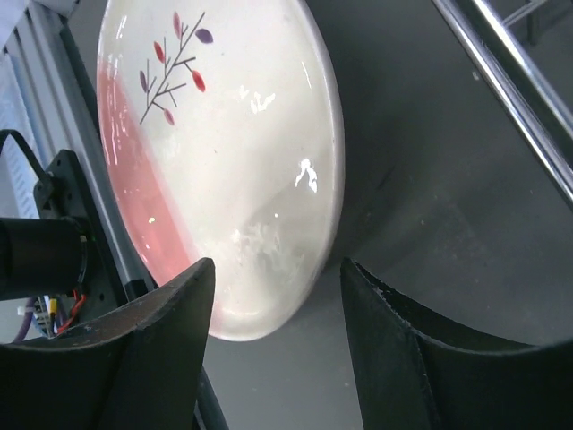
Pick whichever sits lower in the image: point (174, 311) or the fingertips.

Point (174, 311)

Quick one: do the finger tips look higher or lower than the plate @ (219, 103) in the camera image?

Lower

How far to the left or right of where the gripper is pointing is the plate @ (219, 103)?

Left 1.1 inches

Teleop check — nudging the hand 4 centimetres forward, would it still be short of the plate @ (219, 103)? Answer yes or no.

Yes

